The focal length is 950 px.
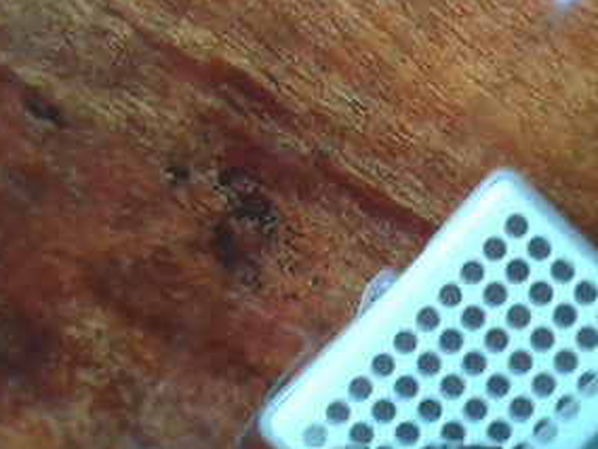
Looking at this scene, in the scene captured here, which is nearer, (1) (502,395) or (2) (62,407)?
(1) (502,395)

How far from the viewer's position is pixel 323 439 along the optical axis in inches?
12.19

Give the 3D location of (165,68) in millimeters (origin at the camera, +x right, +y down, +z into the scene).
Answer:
(-51, -60, 377)

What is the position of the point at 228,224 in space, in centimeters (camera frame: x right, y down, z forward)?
(-2.7, 0.0, 37.3)

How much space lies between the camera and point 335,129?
369 millimetres

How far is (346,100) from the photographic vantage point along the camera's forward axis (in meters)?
0.368

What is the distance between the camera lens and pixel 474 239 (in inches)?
12.00

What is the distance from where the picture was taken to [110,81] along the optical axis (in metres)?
0.379

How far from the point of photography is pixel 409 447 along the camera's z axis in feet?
1.004

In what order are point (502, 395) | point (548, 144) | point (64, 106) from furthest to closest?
point (64, 106), point (548, 144), point (502, 395)

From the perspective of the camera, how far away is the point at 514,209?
0.997 feet

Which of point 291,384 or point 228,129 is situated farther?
point 228,129

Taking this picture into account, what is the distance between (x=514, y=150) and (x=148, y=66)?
146 millimetres

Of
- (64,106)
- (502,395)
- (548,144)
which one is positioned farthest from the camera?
(64,106)

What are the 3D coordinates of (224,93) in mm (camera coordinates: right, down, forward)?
(-29, -51, 374)

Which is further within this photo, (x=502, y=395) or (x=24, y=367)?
(x=24, y=367)

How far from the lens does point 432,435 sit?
1.003 feet

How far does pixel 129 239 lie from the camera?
1.237 ft

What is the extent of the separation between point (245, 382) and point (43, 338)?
0.079m

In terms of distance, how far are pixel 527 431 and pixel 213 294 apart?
13.3 centimetres

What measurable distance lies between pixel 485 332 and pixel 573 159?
9.2cm

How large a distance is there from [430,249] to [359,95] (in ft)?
0.277

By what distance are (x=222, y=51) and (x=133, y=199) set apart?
6.6cm
